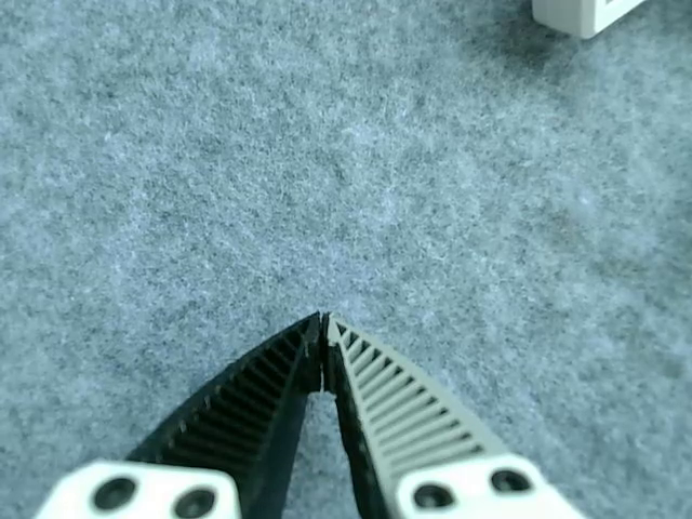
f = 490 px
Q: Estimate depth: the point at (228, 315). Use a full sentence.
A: In this image, the depth of the point at (228, 315) is roughly 0.131 metres.
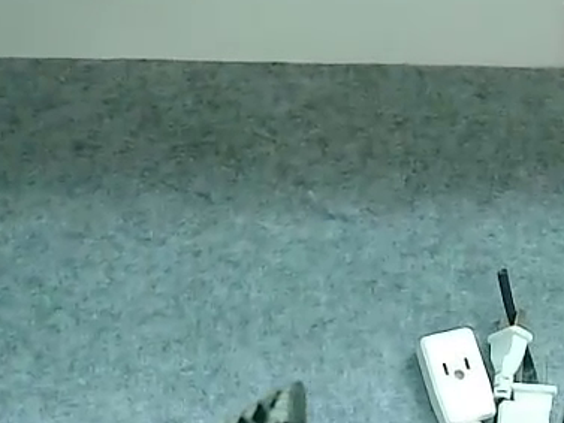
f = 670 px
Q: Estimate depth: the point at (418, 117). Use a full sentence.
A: In this image, the depth of the point at (418, 117) is roughly 0.438 metres.
